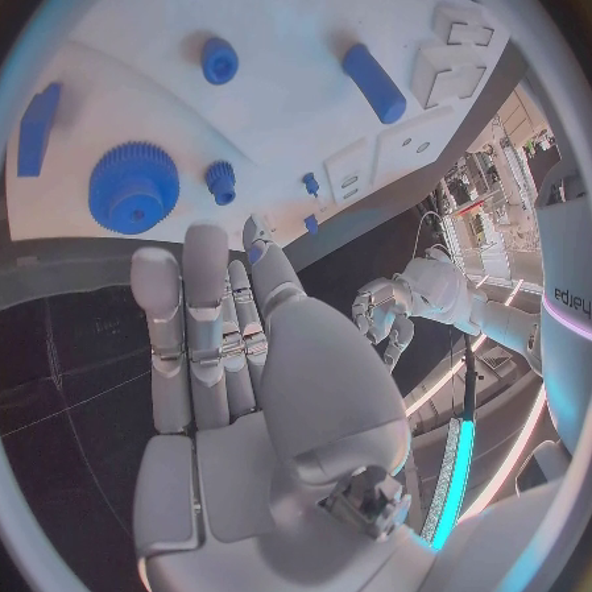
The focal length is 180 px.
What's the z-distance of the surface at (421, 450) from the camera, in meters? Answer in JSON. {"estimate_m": 2.080}
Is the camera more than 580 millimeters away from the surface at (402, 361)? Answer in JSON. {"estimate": true}
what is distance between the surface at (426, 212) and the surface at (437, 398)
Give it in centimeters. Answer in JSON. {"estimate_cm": 329.1}
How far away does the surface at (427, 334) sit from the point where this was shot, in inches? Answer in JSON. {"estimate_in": 47.2}
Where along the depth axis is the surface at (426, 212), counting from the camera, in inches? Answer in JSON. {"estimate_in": 25.3}
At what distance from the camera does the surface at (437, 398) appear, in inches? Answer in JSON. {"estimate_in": 98.2}
